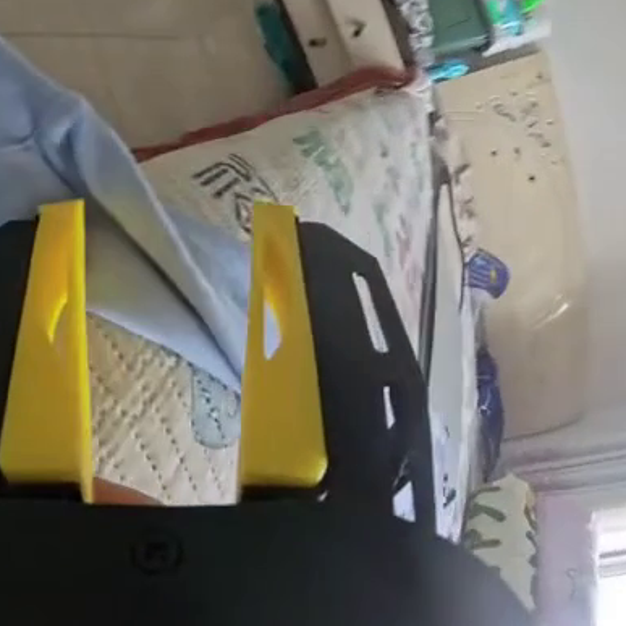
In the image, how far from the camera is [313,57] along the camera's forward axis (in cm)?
164.5

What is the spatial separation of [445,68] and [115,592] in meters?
1.96

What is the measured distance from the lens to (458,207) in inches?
76.52

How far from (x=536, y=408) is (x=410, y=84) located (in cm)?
214.8

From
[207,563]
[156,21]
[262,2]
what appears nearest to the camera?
[207,563]

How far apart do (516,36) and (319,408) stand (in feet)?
7.79

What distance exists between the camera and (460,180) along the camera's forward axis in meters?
1.96

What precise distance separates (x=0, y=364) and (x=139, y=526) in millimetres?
40

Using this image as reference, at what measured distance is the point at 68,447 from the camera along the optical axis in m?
0.06

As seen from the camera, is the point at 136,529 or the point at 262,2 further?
the point at 262,2

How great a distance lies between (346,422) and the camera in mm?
79

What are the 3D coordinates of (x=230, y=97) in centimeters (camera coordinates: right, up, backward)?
(-24.8, 69.6, -134.9)

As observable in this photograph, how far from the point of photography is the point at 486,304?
8.270 feet

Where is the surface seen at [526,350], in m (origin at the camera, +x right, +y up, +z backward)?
(1.260, -0.263, -2.634)

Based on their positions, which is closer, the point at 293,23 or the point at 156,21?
the point at 156,21

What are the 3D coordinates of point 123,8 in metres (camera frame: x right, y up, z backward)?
(-0.459, 0.782, -0.917)

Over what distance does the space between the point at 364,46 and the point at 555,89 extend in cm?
114.0

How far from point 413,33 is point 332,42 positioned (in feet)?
1.08

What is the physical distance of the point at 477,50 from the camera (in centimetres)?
189.2

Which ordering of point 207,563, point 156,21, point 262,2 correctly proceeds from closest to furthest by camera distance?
point 207,563 < point 156,21 < point 262,2

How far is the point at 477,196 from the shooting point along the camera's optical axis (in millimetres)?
2253

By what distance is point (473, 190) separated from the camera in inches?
87.08
